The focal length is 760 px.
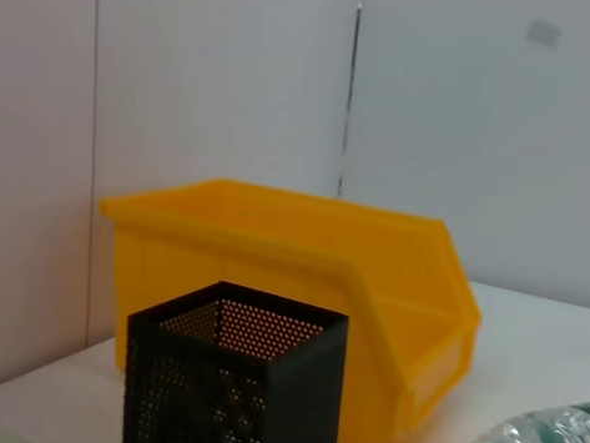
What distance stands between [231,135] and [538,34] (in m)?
0.32

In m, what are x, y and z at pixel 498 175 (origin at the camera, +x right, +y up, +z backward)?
(0.211, 0.048, -0.799)

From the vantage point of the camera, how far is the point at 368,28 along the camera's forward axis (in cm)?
83.5

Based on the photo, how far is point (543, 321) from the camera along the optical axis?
711mm

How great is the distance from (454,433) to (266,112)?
355 mm

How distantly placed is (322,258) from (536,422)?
134mm

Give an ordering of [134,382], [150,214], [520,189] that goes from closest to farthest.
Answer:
[134,382] → [150,214] → [520,189]

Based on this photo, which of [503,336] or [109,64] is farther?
[503,336]

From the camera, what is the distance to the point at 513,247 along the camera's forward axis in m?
0.81

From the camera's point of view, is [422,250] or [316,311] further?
[422,250]

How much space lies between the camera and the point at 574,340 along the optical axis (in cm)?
66.8

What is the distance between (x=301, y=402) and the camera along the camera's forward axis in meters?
0.31

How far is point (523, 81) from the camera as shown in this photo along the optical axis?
2.529 ft

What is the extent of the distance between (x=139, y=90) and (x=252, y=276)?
19.6 cm

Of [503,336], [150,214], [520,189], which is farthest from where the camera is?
[520,189]

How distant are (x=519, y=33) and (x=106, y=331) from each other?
492mm

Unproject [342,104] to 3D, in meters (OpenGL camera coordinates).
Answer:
(0.053, 0.131, -0.852)

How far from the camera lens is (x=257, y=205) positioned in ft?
1.86

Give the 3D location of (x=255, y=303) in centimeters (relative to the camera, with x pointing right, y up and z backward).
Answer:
(-1.9, -4.0, -36.5)

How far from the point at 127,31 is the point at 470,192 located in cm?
42.9

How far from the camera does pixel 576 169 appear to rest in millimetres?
763

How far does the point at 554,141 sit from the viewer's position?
768 mm

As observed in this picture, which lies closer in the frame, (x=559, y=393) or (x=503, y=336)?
(x=559, y=393)
